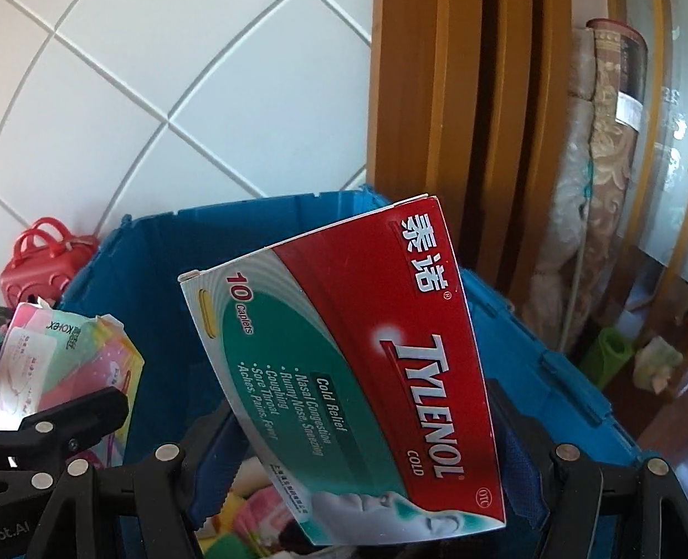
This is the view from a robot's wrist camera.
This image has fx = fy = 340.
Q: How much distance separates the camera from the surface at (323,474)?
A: 9.5 cm
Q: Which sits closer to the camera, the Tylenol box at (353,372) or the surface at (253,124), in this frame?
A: The Tylenol box at (353,372)
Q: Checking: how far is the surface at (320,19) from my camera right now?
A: 55.1 cm
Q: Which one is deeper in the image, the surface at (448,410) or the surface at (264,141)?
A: The surface at (264,141)
